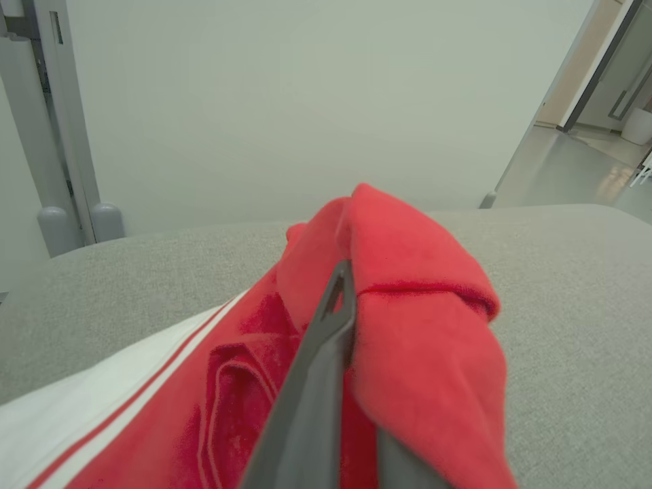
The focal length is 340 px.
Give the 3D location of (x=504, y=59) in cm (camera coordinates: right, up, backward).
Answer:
(38.5, 40.1, -68.9)

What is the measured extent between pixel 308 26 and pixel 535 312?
0.503m

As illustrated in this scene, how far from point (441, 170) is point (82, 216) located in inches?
29.44

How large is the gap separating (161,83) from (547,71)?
0.850 meters

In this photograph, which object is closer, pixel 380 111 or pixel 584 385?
pixel 584 385

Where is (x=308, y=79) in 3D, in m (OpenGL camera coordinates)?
(-0.030, 0.276, -0.555)

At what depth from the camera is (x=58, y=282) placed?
0.937 feet

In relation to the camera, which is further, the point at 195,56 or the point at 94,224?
the point at 94,224

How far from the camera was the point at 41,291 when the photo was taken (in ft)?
0.920

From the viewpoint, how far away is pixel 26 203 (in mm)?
504

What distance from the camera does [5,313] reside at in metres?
0.269

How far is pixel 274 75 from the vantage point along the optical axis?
1.740ft

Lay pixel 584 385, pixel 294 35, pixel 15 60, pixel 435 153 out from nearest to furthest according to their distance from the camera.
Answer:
pixel 584 385, pixel 15 60, pixel 294 35, pixel 435 153

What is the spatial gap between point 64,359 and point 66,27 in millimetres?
407

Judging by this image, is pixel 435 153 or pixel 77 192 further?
pixel 435 153

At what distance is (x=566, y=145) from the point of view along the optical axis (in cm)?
298.2

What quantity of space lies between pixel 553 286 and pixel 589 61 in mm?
3957

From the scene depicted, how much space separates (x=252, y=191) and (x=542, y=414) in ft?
1.829

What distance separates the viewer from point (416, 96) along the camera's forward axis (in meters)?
0.662

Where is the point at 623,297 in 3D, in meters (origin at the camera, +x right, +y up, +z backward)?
(0.375, -0.068, -0.392)

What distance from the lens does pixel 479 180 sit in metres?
0.914

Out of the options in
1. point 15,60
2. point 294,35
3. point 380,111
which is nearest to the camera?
point 15,60

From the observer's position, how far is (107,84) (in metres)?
0.455
